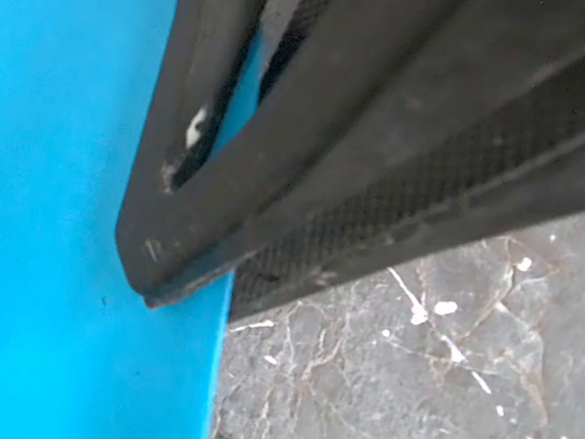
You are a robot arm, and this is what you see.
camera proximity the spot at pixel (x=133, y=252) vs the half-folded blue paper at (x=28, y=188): The spot at pixel (x=133, y=252).
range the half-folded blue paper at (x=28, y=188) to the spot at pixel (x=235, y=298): 6 centimeters.
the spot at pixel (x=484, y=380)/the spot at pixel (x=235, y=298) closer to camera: The spot at pixel (x=235, y=298).
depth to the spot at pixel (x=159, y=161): 8 centimeters.
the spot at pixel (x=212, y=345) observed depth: 9 centimeters.
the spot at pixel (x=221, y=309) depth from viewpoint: 9 centimeters.
